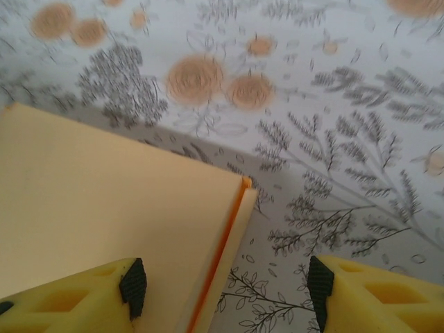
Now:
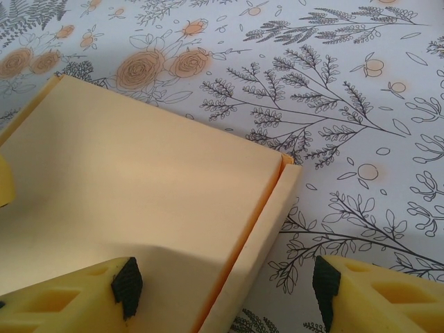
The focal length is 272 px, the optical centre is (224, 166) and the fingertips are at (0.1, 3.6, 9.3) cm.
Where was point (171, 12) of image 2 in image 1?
[238, 16]
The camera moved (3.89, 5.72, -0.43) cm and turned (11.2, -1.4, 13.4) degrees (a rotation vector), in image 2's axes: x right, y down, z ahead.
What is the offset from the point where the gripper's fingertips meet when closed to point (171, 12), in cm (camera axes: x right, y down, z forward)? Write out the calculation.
Same point in image 1: (238, 16)
Lens distortion: small
Without the rotation = (238, 16) rotated by (-11.2, 1.4, -13.4) degrees = (217, 79)
Shift in y = 79 - 12 = 67 px
Pixels from centre = 79 - 166 = -87 px
Depth = (focal length · move down - pixels from centre · move ahead) / shift = (272 · 5.72 - (-87) · (-0.43)) / 67 = (1555.84 - 37.41) / 67 = 1518.43 / 67 = 22.7 cm
Right of the camera = (x - centre x) · depth / focal length = (171 - 224) · 22.7 / 272 = -4.4 cm
Down from the camera = (y - centre y) · depth / focal length = (12 - 166) · 22.7 / 272 = -12.9 cm
From the fingertips = (right, down, depth) - fingertips = (-4.4, -12.9, 22.7) - (0.1, 3.6, 9.3) = (-4.5, -16.5, 13.4) cm
Between the fingers? no
